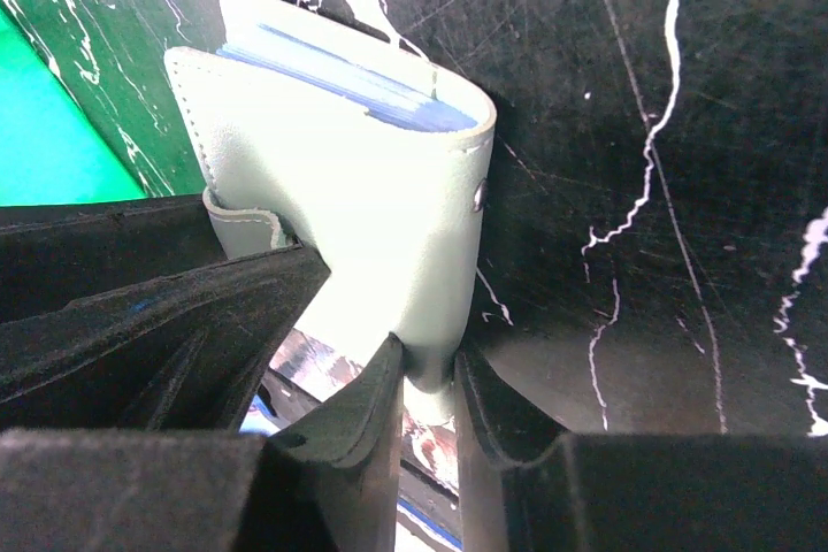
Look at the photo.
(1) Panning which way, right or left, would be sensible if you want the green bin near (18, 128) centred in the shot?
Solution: left
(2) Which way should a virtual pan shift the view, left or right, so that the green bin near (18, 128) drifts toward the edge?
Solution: right
